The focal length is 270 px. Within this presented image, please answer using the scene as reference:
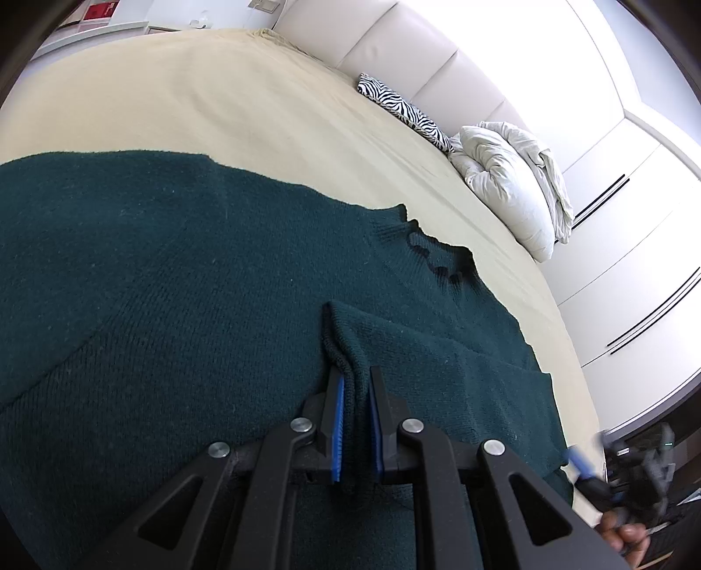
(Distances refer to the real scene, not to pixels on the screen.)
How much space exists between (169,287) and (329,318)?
0.079 meters

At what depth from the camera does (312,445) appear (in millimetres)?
74

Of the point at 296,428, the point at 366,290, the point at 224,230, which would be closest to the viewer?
the point at 296,428

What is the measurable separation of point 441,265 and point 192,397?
226mm

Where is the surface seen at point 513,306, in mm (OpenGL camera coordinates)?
(279, -3, -392)

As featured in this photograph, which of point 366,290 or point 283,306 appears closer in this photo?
point 283,306

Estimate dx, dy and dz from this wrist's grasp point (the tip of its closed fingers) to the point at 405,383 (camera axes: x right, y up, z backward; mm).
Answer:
(32, -9, -11)

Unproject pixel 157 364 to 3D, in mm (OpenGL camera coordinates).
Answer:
(-71, -22, -80)

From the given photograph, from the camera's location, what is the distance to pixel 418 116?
1044 mm

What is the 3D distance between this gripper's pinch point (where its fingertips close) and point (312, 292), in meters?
0.046

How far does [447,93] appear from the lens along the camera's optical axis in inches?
43.84

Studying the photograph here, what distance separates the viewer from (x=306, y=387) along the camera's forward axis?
0.110m

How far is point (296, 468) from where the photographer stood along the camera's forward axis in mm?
67

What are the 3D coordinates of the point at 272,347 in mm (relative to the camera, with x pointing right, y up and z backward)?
(-32, -18, -112)

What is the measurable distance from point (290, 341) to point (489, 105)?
6.051 feet

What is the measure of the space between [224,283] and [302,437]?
0.239 feet

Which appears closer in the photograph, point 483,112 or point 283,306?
point 283,306

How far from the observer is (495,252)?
1.678ft

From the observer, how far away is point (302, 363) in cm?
11.6

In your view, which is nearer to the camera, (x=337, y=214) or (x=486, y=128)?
(x=337, y=214)

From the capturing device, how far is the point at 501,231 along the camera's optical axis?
0.801 meters

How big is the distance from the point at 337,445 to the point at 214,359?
0.187 feet

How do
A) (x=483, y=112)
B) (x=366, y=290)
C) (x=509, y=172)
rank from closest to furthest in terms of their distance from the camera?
(x=366, y=290)
(x=509, y=172)
(x=483, y=112)

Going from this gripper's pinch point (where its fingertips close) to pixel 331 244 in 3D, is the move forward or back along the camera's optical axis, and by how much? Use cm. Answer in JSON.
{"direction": "forward", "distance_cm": 3.8}

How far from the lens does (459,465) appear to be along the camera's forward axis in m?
0.067

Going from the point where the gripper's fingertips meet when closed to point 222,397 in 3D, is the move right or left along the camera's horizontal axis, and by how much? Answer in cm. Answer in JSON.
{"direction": "left", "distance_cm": 4.7}

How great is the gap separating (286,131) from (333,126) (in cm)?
13.2
